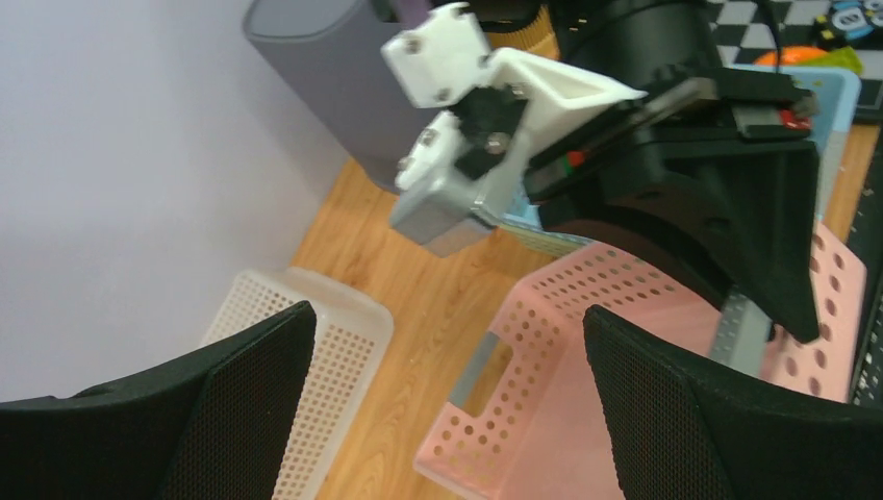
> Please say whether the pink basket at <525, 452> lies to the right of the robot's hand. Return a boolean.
true
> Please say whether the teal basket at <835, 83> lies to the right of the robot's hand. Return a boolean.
true
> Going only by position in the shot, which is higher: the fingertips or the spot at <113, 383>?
the fingertips
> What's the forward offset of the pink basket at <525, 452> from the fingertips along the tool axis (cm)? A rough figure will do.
5 centimeters
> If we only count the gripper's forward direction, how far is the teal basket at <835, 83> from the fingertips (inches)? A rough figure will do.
11 inches
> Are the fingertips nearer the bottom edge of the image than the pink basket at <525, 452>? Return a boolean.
false
